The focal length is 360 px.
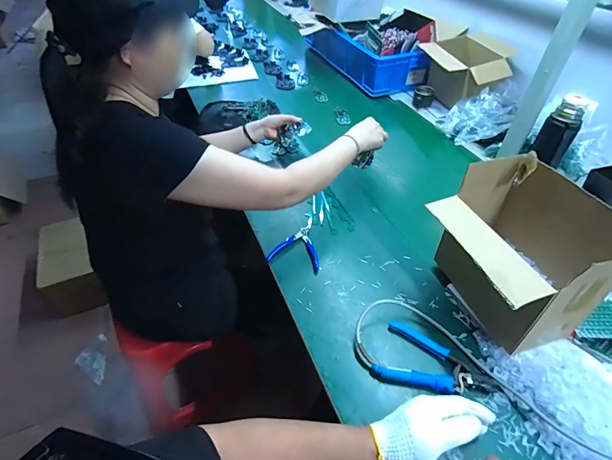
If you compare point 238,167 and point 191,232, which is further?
point 191,232

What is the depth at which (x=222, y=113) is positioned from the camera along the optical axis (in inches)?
43.22

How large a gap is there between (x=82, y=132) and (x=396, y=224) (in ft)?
2.14

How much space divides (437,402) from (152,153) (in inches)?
25.53

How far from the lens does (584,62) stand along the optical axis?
94.1cm

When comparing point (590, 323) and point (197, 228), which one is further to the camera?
point (197, 228)

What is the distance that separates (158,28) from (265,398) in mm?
860

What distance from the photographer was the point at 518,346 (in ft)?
1.82

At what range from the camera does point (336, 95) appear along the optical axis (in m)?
1.31

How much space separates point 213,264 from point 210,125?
47.1 centimetres

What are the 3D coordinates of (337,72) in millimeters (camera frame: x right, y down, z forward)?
(129, -646, 1458)

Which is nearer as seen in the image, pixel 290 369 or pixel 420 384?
pixel 420 384

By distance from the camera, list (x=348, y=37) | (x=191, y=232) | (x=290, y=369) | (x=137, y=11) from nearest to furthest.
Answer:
(x=137, y=11), (x=191, y=232), (x=290, y=369), (x=348, y=37)

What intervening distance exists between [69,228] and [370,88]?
1.26m

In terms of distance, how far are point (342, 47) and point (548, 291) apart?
3.941 ft

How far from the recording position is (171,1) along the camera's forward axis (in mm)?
605

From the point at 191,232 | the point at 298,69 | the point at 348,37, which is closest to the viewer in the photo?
the point at 191,232

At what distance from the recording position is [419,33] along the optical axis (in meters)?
1.22

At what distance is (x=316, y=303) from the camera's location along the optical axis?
2.209 ft

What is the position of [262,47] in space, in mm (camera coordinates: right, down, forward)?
(-207, -859, 1675)

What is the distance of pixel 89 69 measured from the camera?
57.7 cm

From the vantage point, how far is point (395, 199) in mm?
921

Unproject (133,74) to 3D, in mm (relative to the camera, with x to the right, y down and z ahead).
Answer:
(-303, -272, 622)
